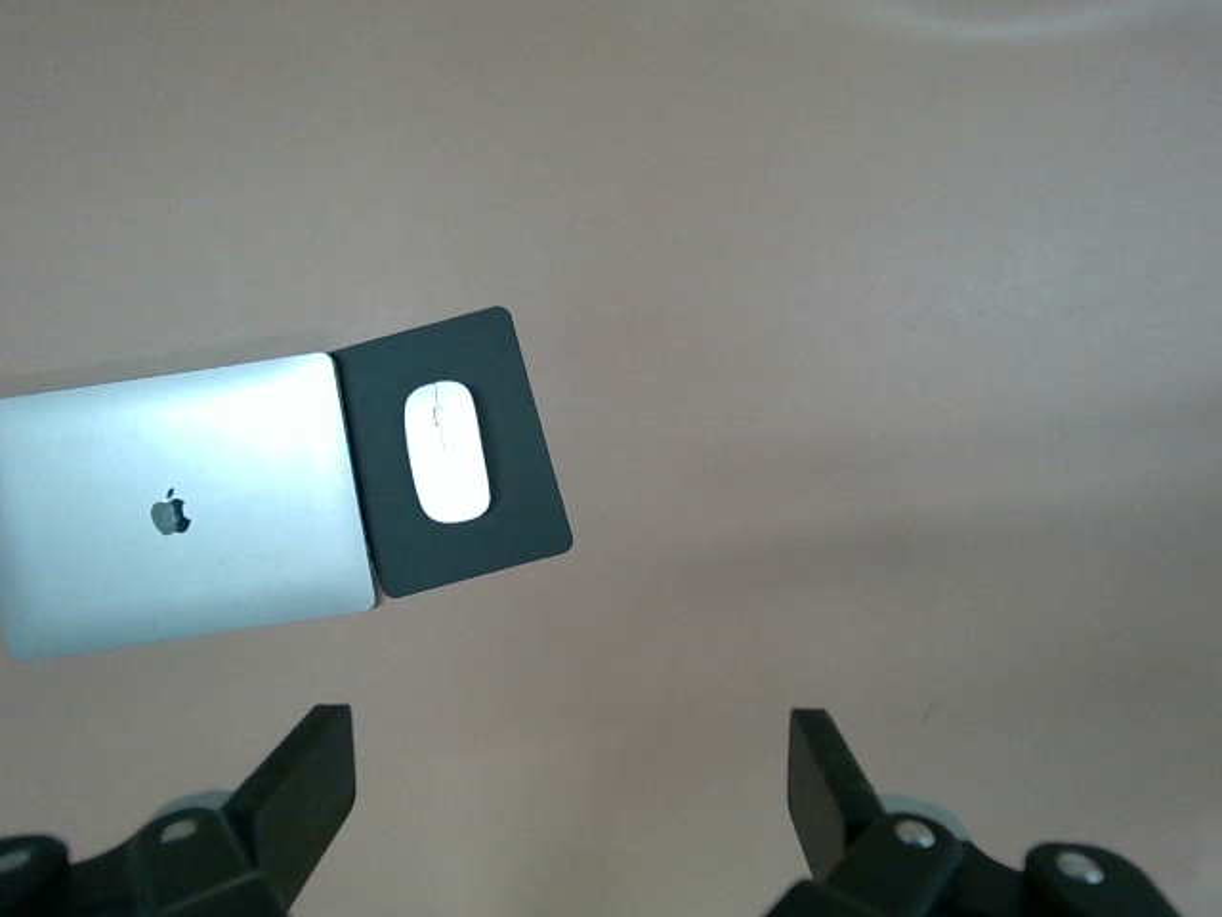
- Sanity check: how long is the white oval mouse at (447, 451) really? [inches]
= 4.4
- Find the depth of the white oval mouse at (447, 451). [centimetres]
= 58.8
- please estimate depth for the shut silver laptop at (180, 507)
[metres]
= 0.586
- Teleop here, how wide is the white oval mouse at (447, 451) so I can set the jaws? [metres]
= 0.060
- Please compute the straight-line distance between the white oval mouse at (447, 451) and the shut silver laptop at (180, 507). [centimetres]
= 21.8
